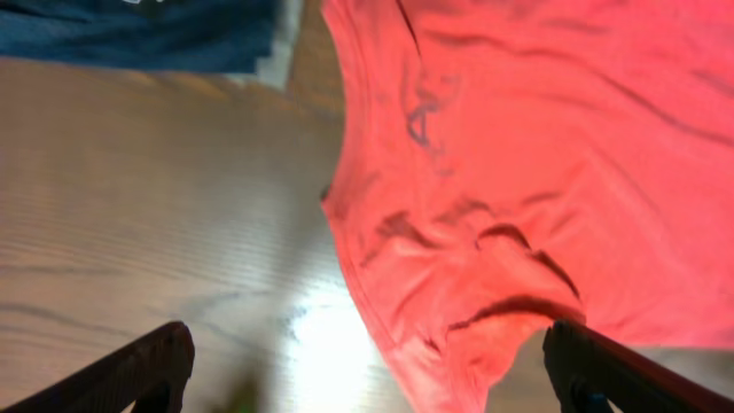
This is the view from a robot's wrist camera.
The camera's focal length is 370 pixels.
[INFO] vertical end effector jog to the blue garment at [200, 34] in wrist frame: 0.066 metres up.
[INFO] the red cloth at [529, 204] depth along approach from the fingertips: 0.272 metres.
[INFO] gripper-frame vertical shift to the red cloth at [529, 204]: 0.093 metres down.
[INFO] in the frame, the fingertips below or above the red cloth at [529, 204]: Below.
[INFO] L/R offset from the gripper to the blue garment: 0.133 metres left.
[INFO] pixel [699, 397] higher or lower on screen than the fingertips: Lower.
